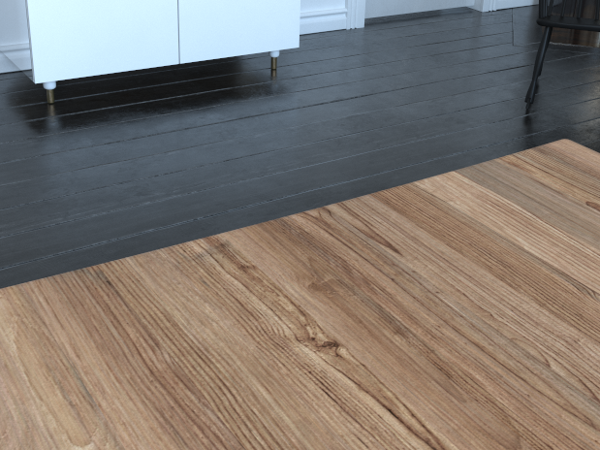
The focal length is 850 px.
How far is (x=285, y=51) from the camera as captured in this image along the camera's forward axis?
14.0 feet

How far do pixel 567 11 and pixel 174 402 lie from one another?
484cm

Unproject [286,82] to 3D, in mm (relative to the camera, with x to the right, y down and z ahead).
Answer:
(-62, -644, 3852)

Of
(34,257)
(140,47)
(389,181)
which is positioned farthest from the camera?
(140,47)

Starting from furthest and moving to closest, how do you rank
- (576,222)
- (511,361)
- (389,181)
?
1. (389,181)
2. (576,222)
3. (511,361)

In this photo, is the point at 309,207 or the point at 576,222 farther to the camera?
the point at 309,207

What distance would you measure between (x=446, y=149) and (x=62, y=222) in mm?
1423

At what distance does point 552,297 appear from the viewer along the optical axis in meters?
1.01

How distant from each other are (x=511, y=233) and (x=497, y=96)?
9.11 feet

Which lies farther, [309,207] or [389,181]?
[389,181]

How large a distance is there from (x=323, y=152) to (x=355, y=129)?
0.92ft

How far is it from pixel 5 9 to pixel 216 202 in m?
1.43

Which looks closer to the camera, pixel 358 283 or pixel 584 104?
pixel 358 283

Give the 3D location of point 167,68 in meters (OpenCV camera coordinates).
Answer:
(-0.61, -0.73, 3.98)

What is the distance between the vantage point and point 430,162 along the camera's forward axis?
3.11 m

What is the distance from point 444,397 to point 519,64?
3664 mm

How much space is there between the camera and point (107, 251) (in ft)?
8.18

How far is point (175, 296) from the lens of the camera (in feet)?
3.26

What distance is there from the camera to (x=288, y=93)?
3.73 metres

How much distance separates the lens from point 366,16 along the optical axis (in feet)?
15.9

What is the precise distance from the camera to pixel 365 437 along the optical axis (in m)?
0.80

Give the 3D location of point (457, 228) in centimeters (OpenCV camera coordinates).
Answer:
(21, 0, 116)

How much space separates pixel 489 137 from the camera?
11.0 ft
